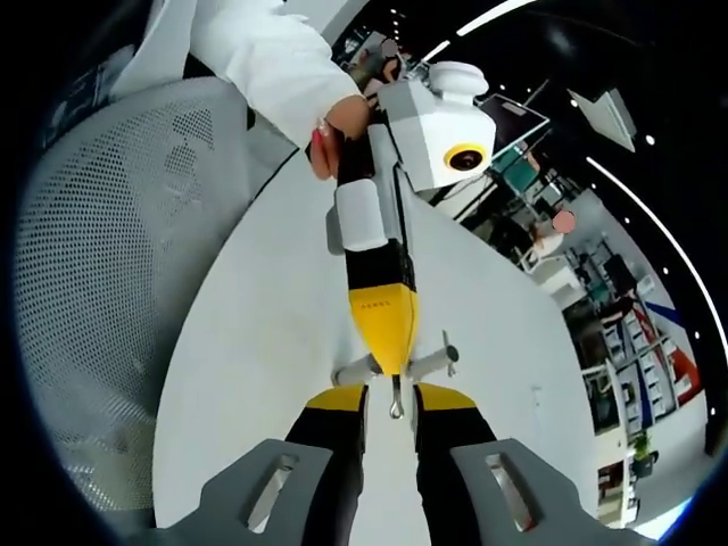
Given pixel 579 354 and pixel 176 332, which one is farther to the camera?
pixel 579 354

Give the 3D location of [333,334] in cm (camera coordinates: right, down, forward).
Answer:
(-4.6, 5.8, 24.0)

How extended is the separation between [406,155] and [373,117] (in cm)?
3.1

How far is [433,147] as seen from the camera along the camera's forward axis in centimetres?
12.3

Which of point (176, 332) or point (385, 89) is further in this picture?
point (176, 332)

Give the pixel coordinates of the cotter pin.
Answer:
(395, 407)

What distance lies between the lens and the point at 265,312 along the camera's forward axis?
0.21 m

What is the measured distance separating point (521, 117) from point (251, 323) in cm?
82.6

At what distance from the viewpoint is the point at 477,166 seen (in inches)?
5.51

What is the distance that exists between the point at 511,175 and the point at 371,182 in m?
1.90

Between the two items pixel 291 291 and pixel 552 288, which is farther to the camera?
pixel 552 288

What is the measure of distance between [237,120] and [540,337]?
31.35 inches

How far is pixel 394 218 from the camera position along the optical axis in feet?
0.36

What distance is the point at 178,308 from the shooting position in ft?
0.58

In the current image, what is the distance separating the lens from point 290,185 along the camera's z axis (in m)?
0.34

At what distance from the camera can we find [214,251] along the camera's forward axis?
0.745 feet

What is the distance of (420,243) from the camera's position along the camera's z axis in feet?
1.45

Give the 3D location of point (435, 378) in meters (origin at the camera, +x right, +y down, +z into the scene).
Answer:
(0.070, 0.125, 0.279)
